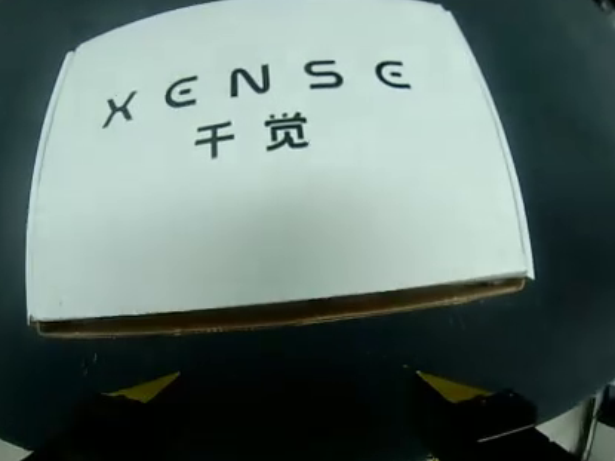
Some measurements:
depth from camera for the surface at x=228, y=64 about 0.103 metres
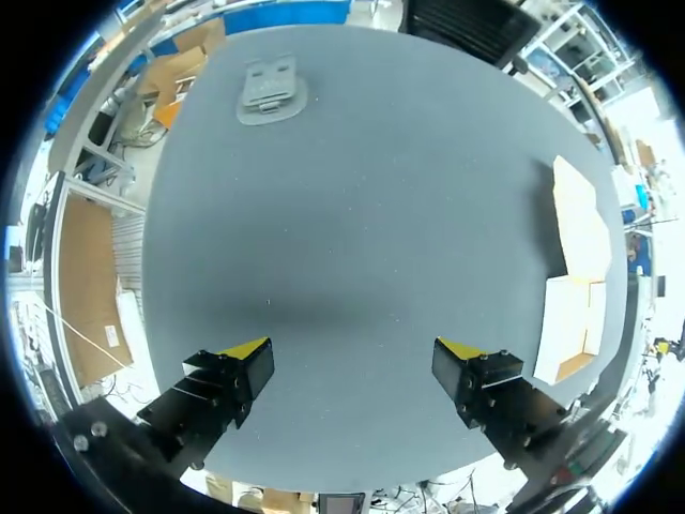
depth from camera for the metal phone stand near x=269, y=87 about 0.176 metres
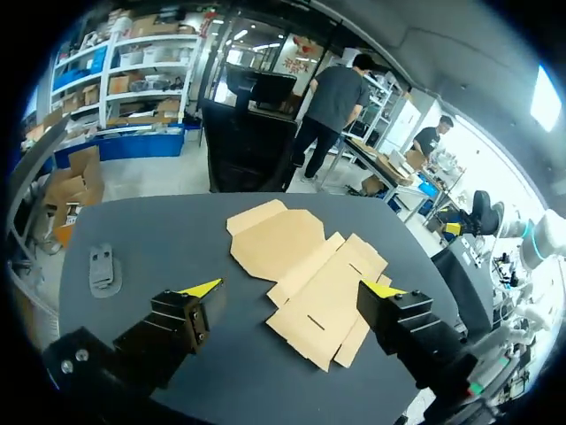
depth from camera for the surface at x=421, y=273 about 0.554 metres
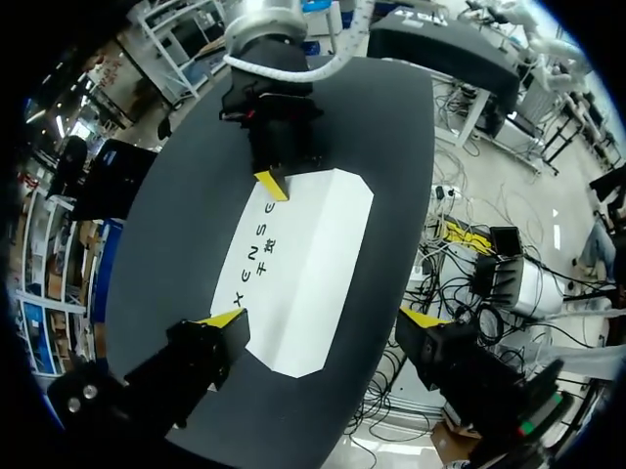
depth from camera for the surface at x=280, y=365 about 0.148 metres
